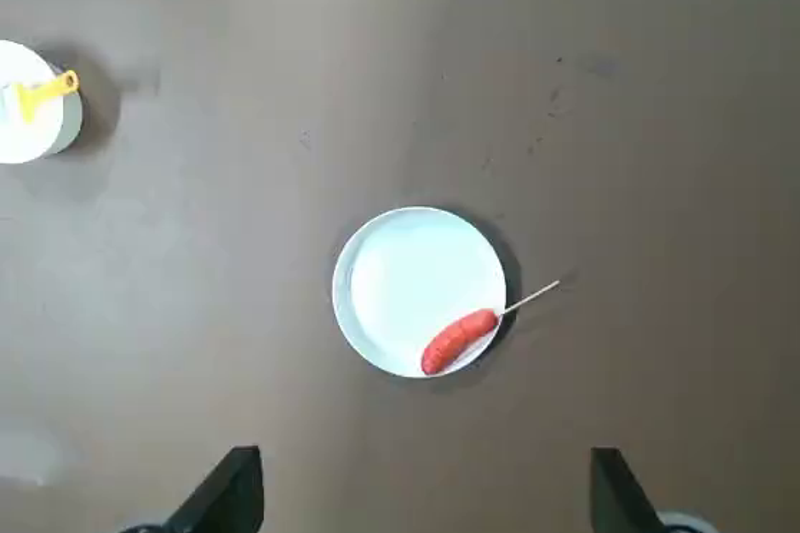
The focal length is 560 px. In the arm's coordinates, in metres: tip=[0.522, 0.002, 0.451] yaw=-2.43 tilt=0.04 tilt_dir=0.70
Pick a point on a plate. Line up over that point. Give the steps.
Plate: at (407, 277)
Where the gripper would land: (469, 263)
Offset right in the image ~ -0.066 m
Offset up in the image ~ -0.015 m
Image right, in the arm's axes = (cos(yaw), sin(yaw)) = (cos(-2.43), sin(-2.43)) = (-0.757, -0.653)
Image up, in the arm's axes = (-sin(yaw), cos(yaw)) = (0.653, -0.757)
Move = offset right * image right + offset up * image up = -0.066 * (-0.757, -0.653) + (-0.015) * (0.653, -0.757) = (0.040, 0.054) m
Goal = tip + move = (0.522, 0.002) + (0.040, 0.054) = (0.562, 0.056) m
Length of the move = sqrt(0.040**2 + 0.054**2) = 0.067 m
Lined up already (within 0.02 m)? 0.067 >= 0.02, so no
